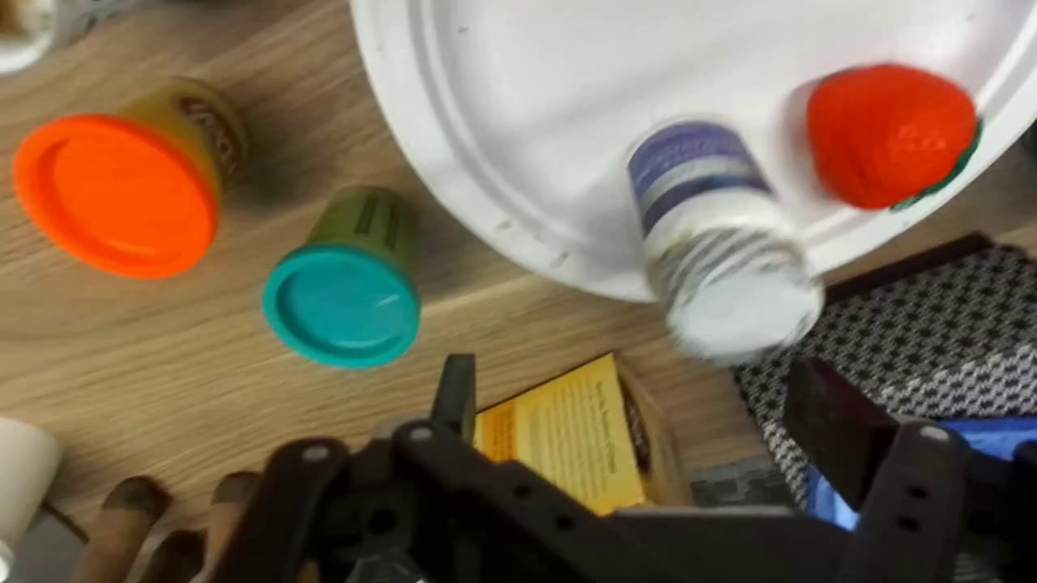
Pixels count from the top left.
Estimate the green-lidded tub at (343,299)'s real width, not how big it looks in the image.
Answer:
Roughly 0.046m.
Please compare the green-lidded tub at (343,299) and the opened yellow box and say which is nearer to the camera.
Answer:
The green-lidded tub.
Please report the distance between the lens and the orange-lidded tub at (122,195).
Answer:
Roughly 0.172m.
